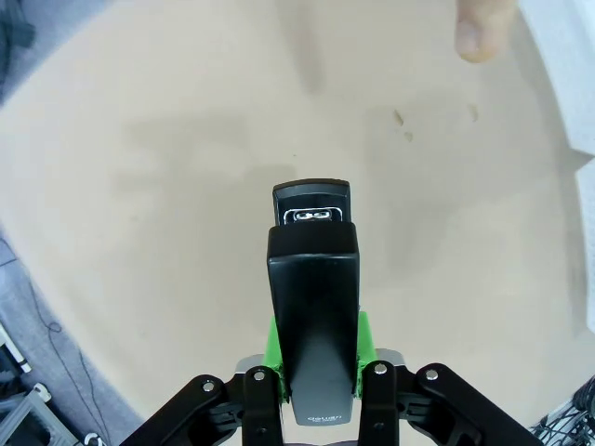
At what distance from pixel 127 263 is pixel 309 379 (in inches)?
6.69

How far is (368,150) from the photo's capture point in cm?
20.8

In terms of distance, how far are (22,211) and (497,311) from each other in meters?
0.41

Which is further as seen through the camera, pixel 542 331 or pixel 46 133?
pixel 542 331

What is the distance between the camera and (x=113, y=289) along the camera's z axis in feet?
0.74

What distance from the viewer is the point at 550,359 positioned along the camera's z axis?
287 millimetres

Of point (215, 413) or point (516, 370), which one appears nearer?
point (215, 413)

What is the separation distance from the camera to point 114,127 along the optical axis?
0.19 m

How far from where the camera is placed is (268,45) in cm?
18.2

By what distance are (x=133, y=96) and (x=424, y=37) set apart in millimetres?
194

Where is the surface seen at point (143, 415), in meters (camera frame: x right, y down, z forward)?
(-0.154, 0.168, 0.267)

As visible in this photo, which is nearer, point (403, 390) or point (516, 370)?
point (403, 390)

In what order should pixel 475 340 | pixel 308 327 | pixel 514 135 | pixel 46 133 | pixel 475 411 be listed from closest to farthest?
1. pixel 475 411
2. pixel 308 327
3. pixel 46 133
4. pixel 514 135
5. pixel 475 340

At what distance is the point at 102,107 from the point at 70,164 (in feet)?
0.16

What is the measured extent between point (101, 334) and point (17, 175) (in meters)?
0.15

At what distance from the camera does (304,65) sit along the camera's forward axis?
0.614 ft

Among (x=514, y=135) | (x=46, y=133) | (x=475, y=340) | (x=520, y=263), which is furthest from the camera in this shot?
(x=475, y=340)

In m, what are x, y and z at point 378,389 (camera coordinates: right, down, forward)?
(0.023, 0.045, 0.093)

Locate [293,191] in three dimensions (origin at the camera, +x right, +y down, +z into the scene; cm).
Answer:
(-0.4, -1.8, 12.0)

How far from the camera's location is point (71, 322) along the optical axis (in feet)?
0.76

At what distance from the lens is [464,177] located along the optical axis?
21.8 cm

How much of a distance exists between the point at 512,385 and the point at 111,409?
1.77m

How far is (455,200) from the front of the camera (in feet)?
0.73
